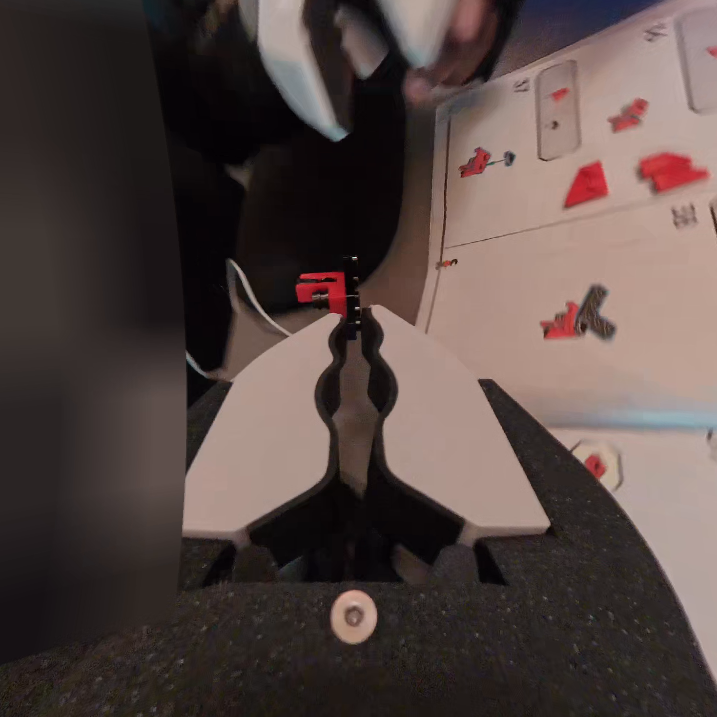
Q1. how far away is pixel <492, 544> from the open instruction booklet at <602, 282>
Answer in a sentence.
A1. The vector from the open instruction booklet at <602, 282> to pixel <492, 544> has a length of 122mm.

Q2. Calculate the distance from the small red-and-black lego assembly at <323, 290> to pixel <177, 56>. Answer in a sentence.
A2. The distance from the small red-and-black lego assembly at <323, 290> to pixel <177, 56> is 238mm.

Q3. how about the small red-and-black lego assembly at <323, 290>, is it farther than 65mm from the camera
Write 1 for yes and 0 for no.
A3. 1

